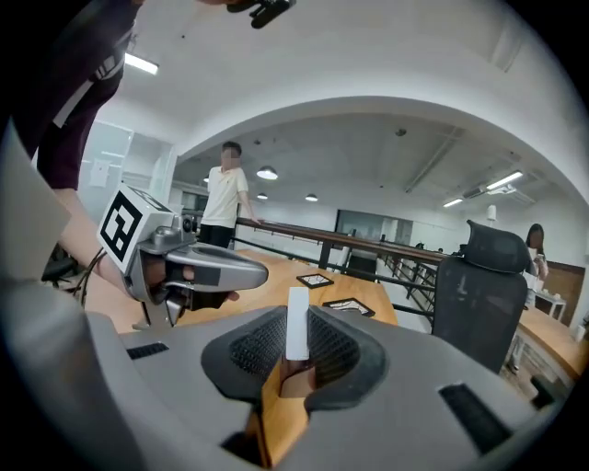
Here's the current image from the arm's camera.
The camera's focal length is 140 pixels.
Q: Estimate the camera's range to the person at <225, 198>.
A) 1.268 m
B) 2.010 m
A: A) 1.268 m
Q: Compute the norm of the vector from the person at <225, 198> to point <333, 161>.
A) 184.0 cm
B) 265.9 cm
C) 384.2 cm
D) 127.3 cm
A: C) 384.2 cm
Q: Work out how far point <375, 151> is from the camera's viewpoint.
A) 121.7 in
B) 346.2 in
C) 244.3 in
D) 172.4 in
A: A) 121.7 in
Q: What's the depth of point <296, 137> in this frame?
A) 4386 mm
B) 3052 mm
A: B) 3052 mm
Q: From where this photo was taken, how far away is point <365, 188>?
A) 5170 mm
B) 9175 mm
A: A) 5170 mm
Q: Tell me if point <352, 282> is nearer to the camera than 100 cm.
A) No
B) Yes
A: B) Yes
